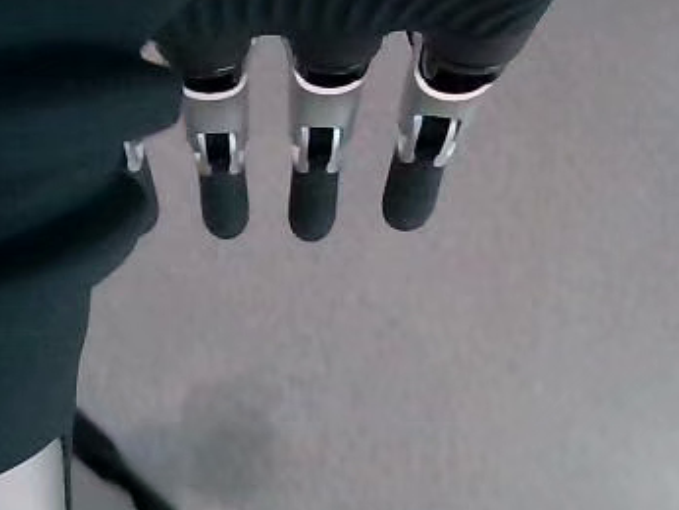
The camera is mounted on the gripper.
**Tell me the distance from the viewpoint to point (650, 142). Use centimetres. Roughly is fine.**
68 centimetres

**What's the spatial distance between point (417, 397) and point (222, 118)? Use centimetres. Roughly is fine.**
42 centimetres

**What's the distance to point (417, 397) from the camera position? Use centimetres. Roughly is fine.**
54 centimetres

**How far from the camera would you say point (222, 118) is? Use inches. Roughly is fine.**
6 inches

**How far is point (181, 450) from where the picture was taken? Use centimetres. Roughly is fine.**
49 centimetres

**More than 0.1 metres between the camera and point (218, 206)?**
yes

